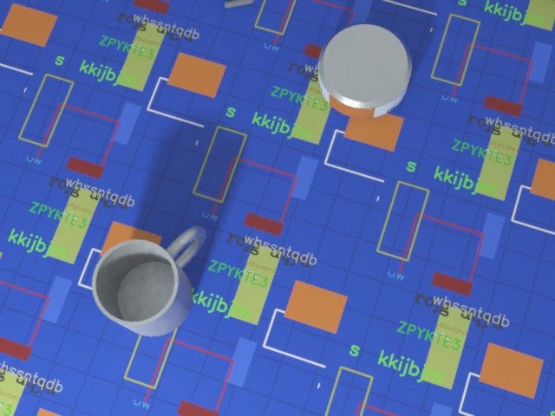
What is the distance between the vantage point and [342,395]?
72.4 centimetres

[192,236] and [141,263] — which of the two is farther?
[141,263]

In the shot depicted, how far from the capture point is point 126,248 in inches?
27.19

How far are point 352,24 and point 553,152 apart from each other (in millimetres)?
219

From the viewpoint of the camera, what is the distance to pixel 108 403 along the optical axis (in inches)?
28.76

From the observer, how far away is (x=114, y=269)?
2.349ft

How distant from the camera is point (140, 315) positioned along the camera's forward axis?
74.5cm

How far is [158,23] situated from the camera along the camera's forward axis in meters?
0.821

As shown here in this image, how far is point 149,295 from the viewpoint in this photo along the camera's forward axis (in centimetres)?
74.9

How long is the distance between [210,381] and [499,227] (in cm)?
29.2

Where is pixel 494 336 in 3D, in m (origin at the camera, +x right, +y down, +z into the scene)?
(0.189, 0.112, 0.731)

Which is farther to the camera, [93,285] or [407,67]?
[407,67]

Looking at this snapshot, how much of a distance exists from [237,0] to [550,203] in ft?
1.155

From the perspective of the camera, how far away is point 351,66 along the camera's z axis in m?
0.763

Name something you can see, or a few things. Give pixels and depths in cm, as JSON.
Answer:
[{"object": "can", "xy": [364, 70], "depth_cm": 76.2}]

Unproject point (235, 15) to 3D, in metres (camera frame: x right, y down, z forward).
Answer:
(-0.041, -0.188, 0.820)

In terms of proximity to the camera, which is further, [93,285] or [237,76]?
[237,76]

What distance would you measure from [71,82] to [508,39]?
1.379ft
